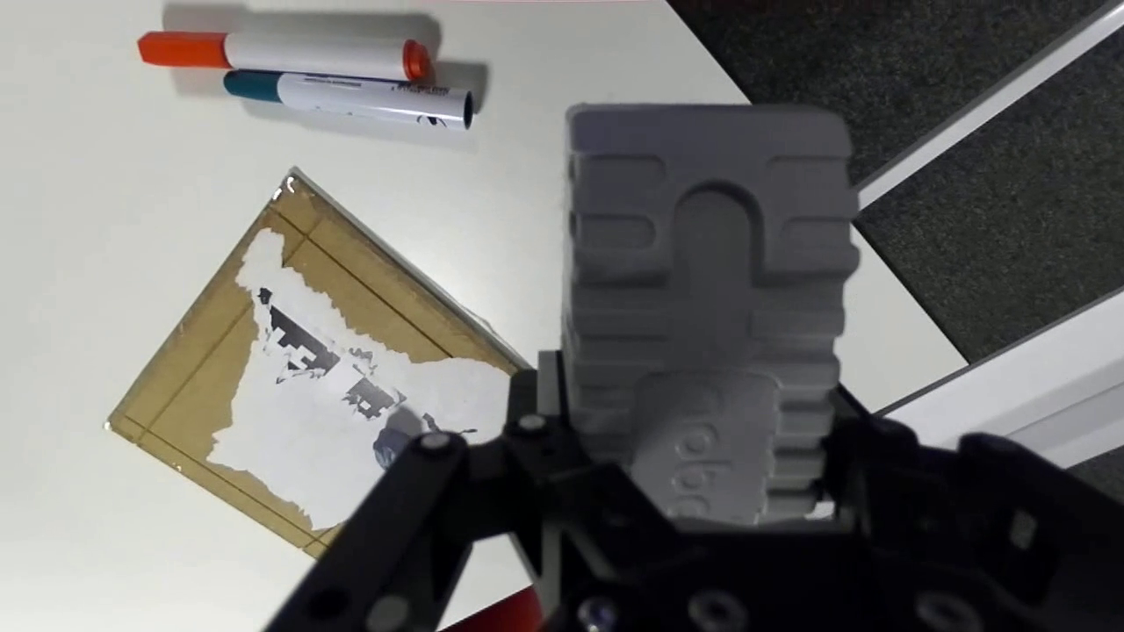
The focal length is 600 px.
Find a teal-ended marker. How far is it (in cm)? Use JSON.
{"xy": [399, 102], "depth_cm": 28.0}
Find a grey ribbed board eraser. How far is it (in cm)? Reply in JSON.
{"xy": [712, 255], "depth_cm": 12.1}
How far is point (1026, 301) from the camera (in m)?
1.09
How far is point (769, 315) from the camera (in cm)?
12.3
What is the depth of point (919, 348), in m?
0.33
